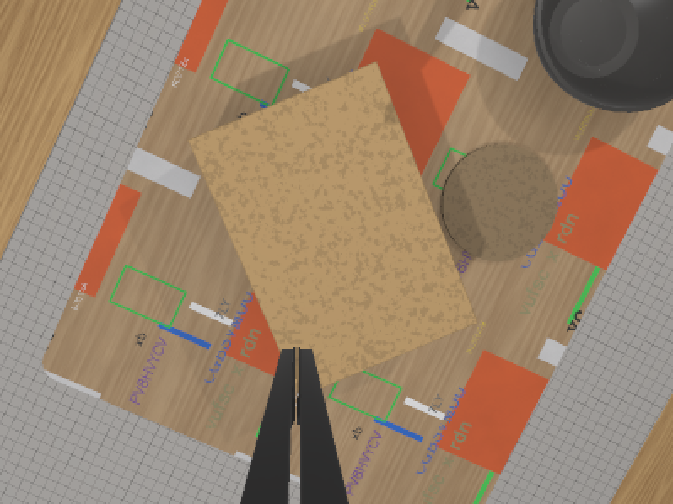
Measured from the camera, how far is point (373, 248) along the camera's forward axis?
299 millimetres

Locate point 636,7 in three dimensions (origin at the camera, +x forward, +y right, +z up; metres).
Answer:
(0.347, 0.223, 0.183)

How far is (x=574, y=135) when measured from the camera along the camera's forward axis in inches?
14.41

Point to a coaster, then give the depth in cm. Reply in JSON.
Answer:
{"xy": [500, 203], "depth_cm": 36.5}

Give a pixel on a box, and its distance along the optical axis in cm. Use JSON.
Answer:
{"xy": [336, 226], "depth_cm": 29.3}

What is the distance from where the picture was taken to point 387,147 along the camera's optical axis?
28.7 centimetres

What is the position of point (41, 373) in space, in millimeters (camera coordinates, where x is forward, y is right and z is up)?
(356, -228, -93)

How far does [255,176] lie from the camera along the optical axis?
282 millimetres

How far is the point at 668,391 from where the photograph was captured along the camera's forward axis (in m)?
0.415

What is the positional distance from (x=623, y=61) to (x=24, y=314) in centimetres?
49.2

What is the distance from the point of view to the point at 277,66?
1.088ft

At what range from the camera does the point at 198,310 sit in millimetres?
360

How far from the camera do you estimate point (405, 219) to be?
0.297 m

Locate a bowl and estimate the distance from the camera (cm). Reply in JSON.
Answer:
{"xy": [629, 14], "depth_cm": 34.9}
